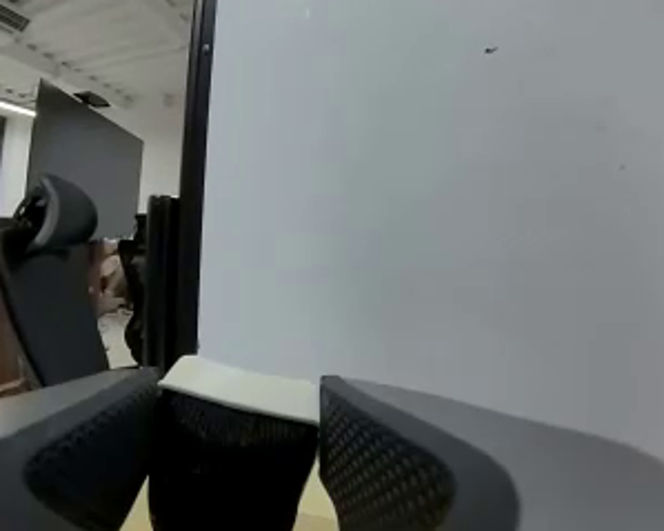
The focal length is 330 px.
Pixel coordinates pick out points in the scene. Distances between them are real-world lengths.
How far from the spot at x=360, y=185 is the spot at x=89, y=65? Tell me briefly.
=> About 3854 mm.
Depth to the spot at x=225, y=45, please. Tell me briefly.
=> Somewhere near 209 mm.
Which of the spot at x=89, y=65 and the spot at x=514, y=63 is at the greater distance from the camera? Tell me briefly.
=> I'd go with the spot at x=89, y=65.
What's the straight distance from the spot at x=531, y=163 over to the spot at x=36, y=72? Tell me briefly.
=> My estimate is 3784 mm.
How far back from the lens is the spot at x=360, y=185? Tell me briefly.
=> I'd estimate 212 mm.
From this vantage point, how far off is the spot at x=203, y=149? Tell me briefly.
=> Roughly 218 mm.
